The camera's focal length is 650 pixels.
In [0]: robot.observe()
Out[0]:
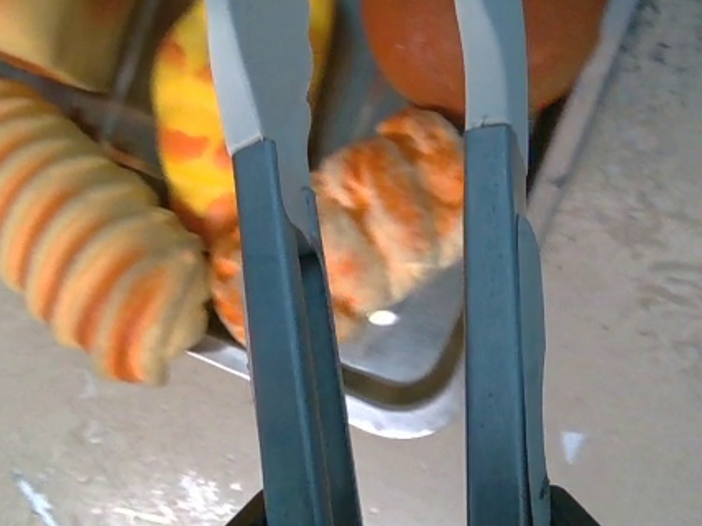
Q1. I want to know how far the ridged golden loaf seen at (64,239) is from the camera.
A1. Maybe 238 mm.

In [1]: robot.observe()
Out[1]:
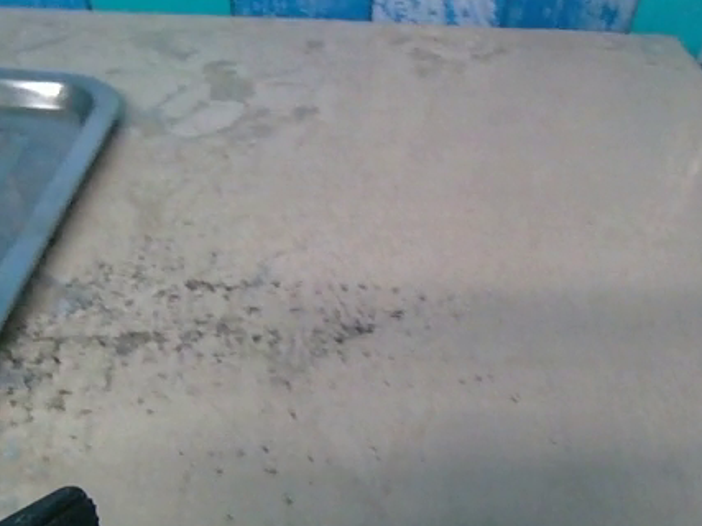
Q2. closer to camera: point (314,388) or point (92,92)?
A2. The closer one is point (314,388).

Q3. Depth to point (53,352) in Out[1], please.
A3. 238 mm.

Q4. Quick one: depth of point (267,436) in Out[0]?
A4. 83 mm.

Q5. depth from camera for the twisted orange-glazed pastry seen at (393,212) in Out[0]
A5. Depth: 224 mm.

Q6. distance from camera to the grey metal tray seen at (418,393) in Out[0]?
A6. About 266 mm.

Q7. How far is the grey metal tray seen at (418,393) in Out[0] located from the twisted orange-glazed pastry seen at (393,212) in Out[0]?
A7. 84 mm

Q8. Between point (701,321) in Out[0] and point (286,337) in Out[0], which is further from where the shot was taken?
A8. I think point (701,321) in Out[0].

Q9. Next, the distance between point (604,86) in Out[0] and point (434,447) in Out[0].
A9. Around 165 mm.

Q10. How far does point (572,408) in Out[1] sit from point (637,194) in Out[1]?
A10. Around 144 mm, point to point.

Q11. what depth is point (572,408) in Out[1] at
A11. 225 mm from the camera.

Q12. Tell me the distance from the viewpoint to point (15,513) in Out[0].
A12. Estimated at 305 mm.

